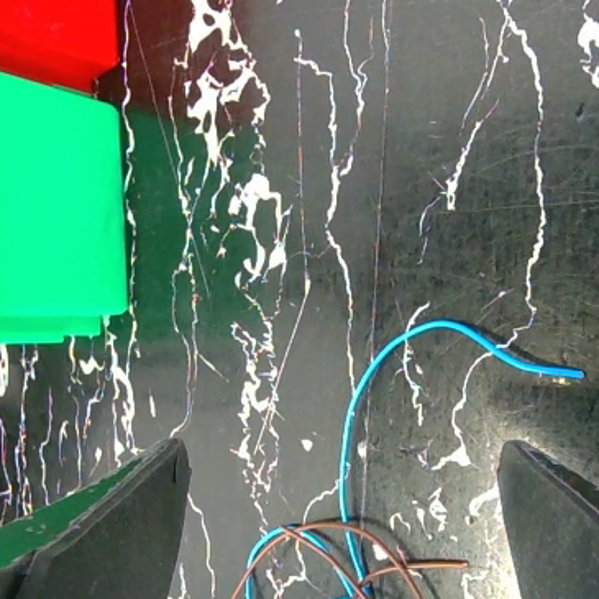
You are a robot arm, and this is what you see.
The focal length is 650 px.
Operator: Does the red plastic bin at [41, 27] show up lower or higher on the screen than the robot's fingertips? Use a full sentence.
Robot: In the image, the red plastic bin at [41, 27] appears higher than the robot's fingertips.
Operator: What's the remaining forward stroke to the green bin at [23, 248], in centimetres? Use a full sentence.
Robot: Along where the gripper points, the separation between its tips and the green bin at [23, 248] is 13.4 centimetres.
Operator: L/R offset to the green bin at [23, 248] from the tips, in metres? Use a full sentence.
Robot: The side offset from the fingertips to the green bin at [23, 248] works out to 0.136 metres left.
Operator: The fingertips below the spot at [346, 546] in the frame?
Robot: No.
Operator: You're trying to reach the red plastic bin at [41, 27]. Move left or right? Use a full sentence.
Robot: Measured against the claw, the red plastic bin at [41, 27] lies left.
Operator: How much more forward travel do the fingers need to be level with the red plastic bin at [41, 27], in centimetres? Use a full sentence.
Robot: Depth-wise, along the approach, the red plastic bin at [41, 27] lies in front of the fingers by 21.6 centimetres.
